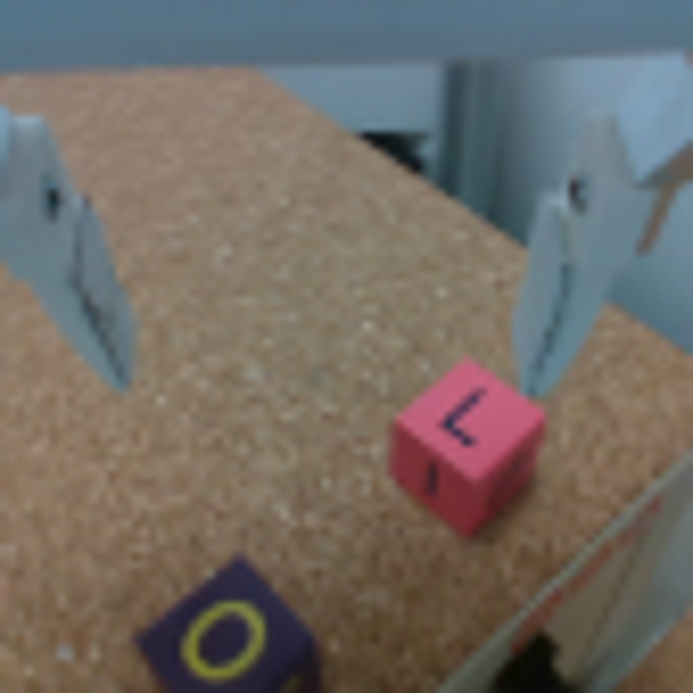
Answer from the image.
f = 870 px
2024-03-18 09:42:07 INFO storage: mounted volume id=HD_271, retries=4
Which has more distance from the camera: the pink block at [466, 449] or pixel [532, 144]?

pixel [532, 144]

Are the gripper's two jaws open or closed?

Open

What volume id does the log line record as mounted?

The mounted volume id is HD_271.

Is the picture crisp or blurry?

The picture is rather blurry, with soft edges and little fine detail.

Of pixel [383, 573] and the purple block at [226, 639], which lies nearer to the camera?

purple block at [226, 639]

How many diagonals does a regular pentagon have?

A regular pentagon has five diagonals.

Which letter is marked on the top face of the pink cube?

L

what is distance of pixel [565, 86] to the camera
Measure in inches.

37.9

